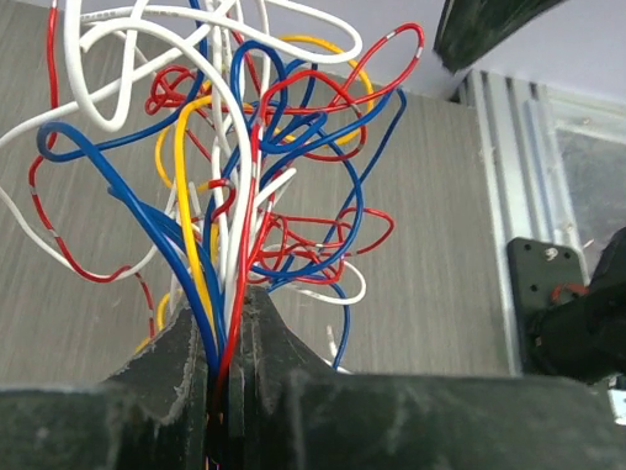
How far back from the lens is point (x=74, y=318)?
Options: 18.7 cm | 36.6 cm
36.6 cm
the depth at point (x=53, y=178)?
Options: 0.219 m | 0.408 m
0.408 m
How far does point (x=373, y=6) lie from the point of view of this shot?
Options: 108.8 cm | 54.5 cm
54.5 cm
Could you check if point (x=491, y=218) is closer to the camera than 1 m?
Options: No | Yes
Yes
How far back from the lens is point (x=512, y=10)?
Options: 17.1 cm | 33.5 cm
17.1 cm
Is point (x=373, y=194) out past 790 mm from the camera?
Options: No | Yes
No
